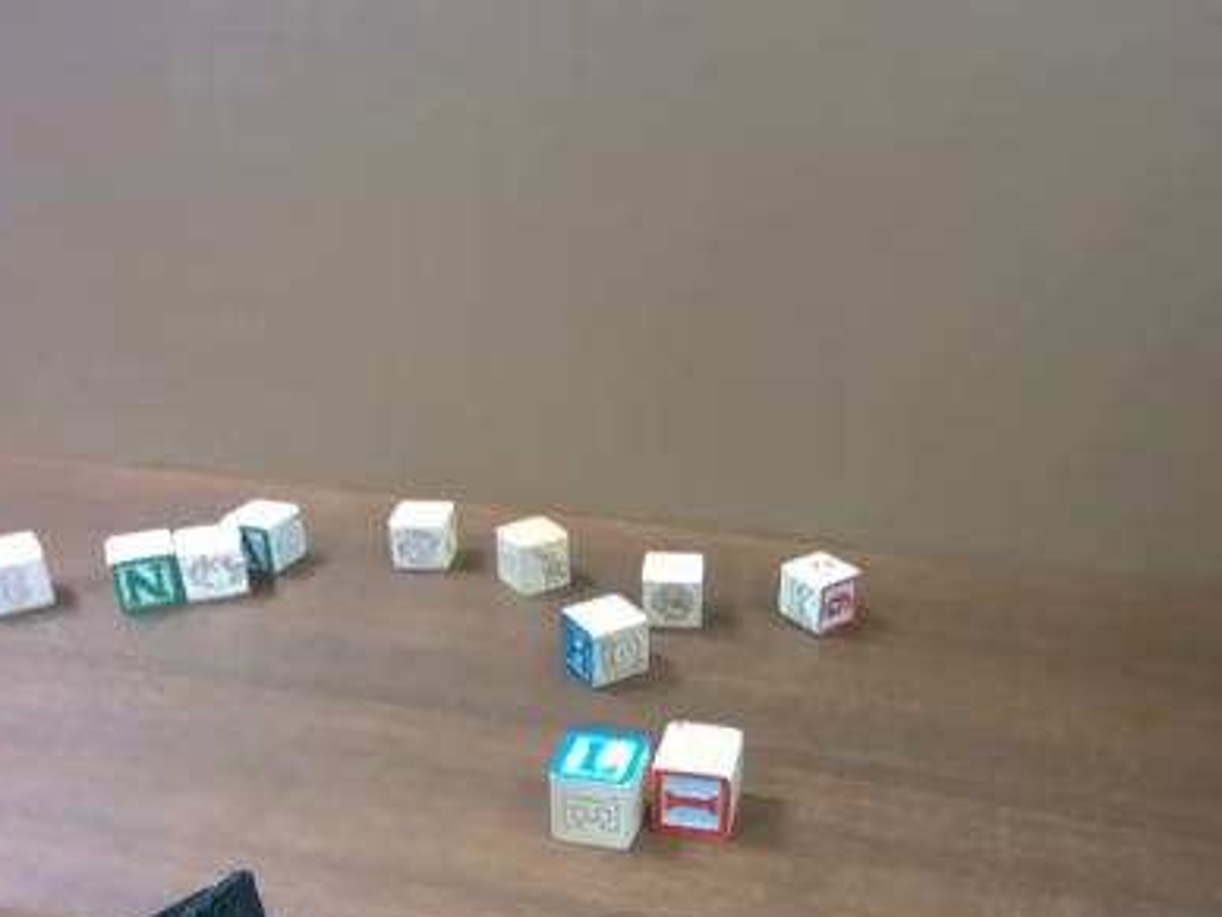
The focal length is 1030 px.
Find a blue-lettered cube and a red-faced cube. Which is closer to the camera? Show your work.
Blue-lettered cube: pixel (603, 628), depth ≈ 46.7 cm
Red-faced cube: pixel (694, 805), depth ≈ 38.1 cm
Compare the depths: 38.1 < 46.7
Answer: red-faced cube
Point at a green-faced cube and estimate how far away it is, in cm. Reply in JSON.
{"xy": [143, 556], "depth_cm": 51.0}
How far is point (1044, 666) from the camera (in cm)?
51.5
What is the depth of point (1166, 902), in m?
0.368
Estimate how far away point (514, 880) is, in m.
0.361
